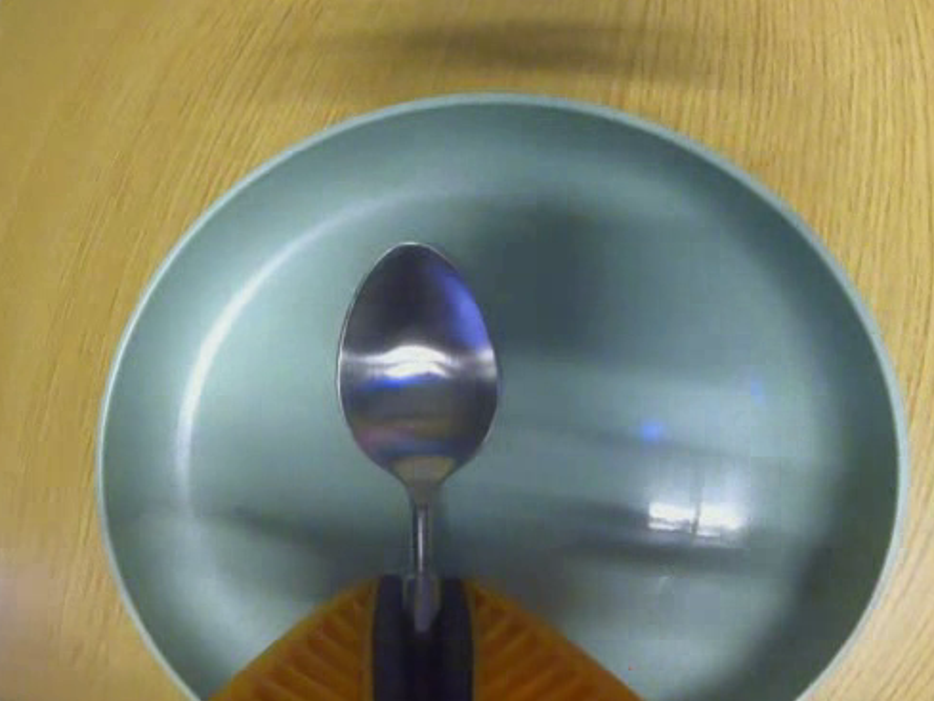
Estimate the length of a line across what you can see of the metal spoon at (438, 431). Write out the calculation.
Actual size ≈ 3.1 cm
Edge pixels: (367, 454), (492, 414)
Size in pixels = √((492 - 367)² + (454 - 414)²) = 131 px
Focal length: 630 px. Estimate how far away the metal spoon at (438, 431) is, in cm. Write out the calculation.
Depth = focal length × actual size / size in pixels = 630 × 3.1 / 131 = 14.9 cm
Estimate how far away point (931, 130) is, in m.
0.138
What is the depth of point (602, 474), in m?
0.145
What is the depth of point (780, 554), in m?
0.126
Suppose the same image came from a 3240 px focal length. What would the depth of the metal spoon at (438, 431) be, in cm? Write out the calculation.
Depth = focal length × actual size / size in pixels = 3240 × 3.1 / 131 = 76.7 cm
